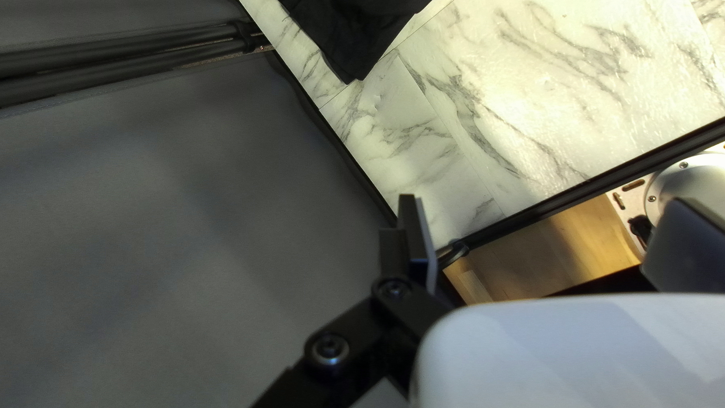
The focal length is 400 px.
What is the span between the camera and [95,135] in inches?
16.25

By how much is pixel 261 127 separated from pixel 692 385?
0.58 m

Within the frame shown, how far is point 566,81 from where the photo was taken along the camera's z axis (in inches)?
21.21

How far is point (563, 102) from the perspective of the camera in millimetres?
550

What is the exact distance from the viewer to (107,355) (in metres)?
0.33

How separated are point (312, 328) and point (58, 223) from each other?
27.1 centimetres

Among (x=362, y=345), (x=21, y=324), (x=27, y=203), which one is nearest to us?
(x=362, y=345)

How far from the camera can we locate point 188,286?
405mm

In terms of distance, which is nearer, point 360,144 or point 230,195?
point 230,195

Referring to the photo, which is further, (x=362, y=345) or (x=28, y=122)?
(x=28, y=122)

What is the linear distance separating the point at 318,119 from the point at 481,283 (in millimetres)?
395

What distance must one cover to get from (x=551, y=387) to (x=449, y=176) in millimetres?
597

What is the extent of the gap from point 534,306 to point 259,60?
25.74 inches

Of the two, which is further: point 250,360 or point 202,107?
point 202,107

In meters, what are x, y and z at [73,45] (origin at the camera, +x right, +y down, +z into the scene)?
(-0.304, -0.177, 0.432)

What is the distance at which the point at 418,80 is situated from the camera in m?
0.60

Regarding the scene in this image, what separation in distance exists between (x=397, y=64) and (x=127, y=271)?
0.44 meters

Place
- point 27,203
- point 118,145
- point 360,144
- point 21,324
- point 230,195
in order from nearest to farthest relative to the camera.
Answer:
point 21,324
point 27,203
point 118,145
point 230,195
point 360,144

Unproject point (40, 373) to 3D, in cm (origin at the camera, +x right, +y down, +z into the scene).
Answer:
(-23.5, 11.4, 30.0)

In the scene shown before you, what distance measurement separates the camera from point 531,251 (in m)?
0.67

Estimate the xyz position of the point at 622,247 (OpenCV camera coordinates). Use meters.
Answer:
(0.384, 0.048, 0.618)

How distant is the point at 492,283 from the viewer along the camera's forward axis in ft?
2.35

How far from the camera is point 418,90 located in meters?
0.60
